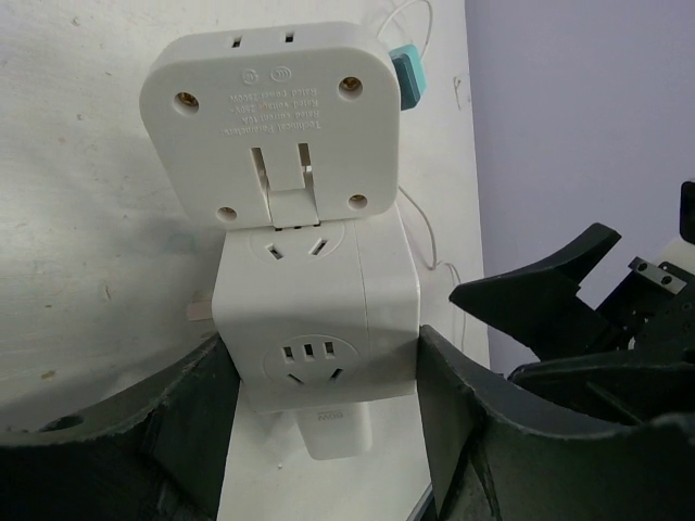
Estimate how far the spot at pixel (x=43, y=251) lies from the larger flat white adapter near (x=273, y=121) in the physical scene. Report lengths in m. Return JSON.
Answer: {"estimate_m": 0.080}
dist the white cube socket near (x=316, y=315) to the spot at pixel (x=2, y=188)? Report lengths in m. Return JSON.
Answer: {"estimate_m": 0.093}
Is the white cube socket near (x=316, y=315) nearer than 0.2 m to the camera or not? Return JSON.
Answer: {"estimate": true}
